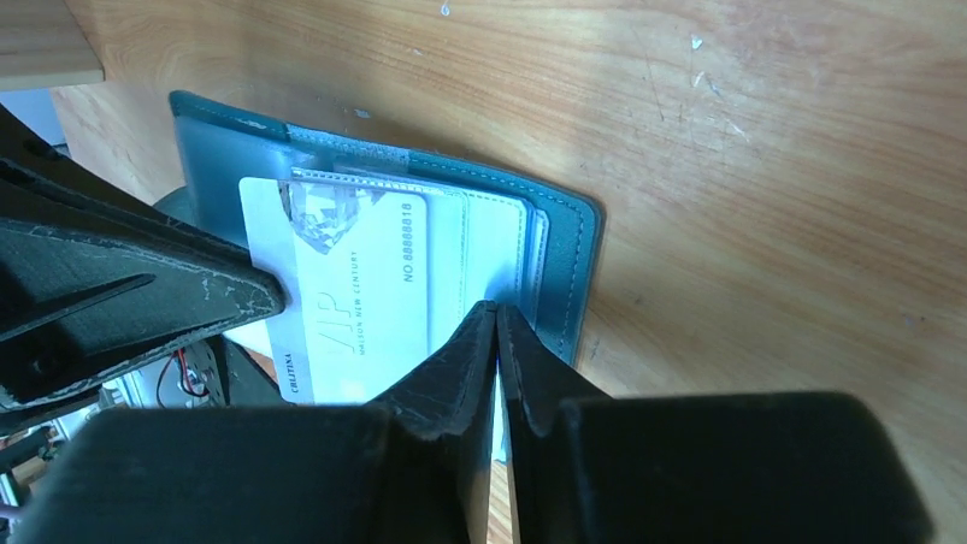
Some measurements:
the pale credit card lateral side: Left.
the pale credit card depth (from camera): 148 mm.
